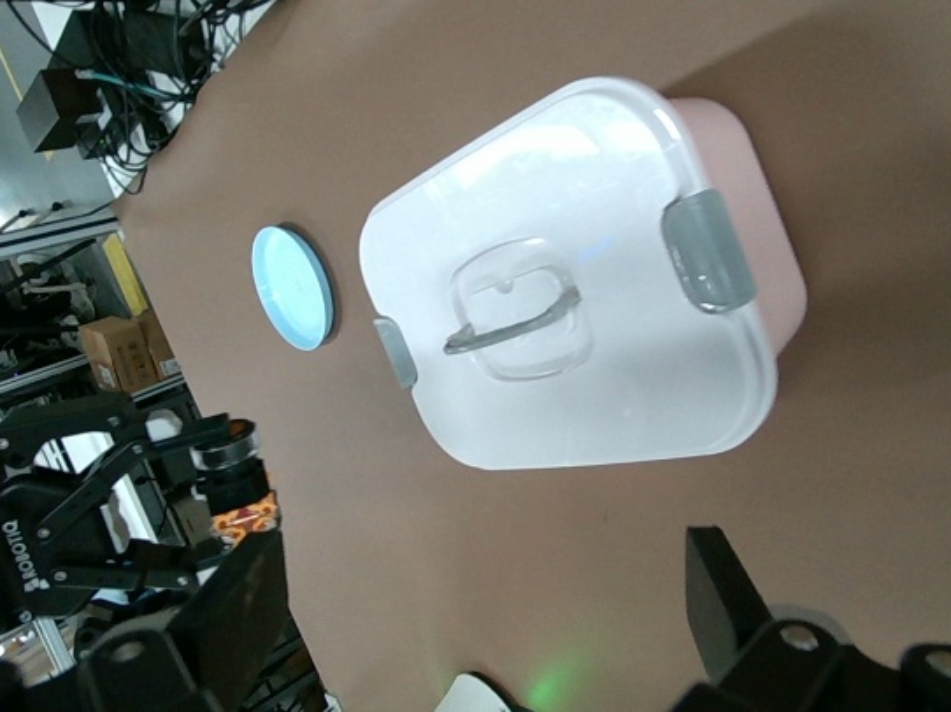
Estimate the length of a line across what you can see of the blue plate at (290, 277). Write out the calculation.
Actual span: about 18.2 cm
Opposite edges: (269, 226), (316, 345)
Apparent span = sqrt((316 - 269)^2 + (345 - 226)^2) = 128 px
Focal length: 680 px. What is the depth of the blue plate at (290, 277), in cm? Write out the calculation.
Distance = focal length * actual span / apparent span = 680 * 18.2 / 128 = 96.7 cm
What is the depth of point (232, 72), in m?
0.927
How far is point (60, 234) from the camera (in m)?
1.330
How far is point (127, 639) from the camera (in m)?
0.106
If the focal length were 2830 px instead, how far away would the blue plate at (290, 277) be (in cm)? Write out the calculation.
Distance = focal length * actual span / apparent span = 2830 * 18.2 / 128 = 402.4 cm
